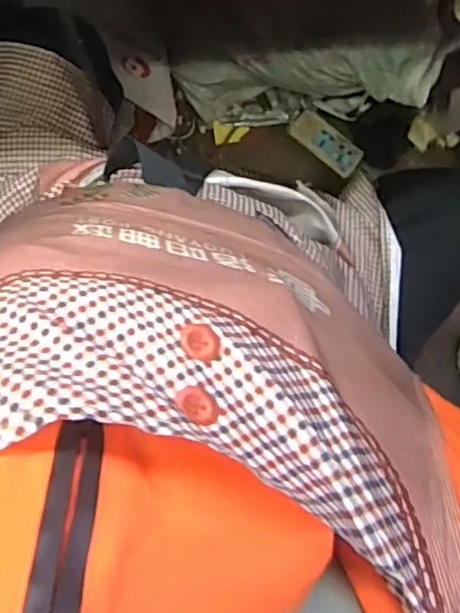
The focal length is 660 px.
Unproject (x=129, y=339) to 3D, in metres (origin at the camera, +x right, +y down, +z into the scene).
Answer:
(-0.040, 0.012, 0.263)

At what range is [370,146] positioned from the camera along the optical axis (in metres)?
1.26

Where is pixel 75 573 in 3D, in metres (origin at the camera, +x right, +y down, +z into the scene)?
(-0.045, 0.075, 0.196)

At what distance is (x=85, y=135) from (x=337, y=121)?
70.4cm

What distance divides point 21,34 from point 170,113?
11.73 inches

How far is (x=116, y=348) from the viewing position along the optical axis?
25.9cm

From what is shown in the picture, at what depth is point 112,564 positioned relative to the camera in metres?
0.20

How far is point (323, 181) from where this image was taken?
4.131 ft

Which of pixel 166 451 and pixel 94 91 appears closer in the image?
pixel 166 451

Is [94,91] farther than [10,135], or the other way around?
[94,91]

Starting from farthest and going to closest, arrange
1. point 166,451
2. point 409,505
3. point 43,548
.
point 409,505 → point 166,451 → point 43,548

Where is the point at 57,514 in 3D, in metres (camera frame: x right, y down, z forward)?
(-0.053, 0.062, 0.204)

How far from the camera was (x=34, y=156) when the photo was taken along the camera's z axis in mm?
632

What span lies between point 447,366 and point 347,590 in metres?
1.10

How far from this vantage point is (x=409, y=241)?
28.67 inches

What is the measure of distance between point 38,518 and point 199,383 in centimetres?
8.3

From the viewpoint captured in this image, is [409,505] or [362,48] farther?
[362,48]

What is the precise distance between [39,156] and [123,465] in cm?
47.6

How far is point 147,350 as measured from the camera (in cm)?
26.3

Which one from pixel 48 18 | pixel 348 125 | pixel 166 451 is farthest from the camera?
pixel 348 125

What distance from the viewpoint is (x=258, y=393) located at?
268 millimetres

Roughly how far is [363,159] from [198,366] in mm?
1082

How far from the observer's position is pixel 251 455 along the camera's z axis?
24.7 centimetres
